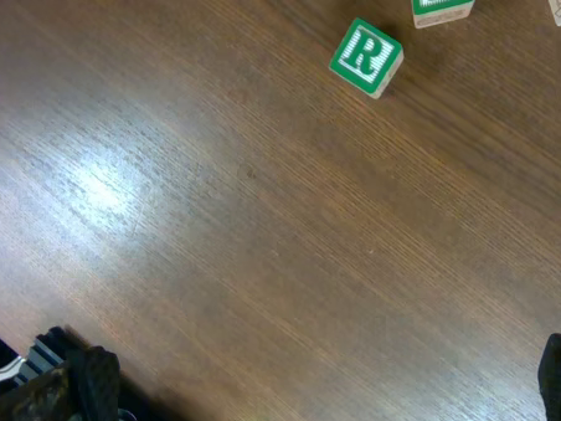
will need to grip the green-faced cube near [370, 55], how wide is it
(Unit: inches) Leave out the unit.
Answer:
1.3
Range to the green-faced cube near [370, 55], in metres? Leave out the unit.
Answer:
0.216
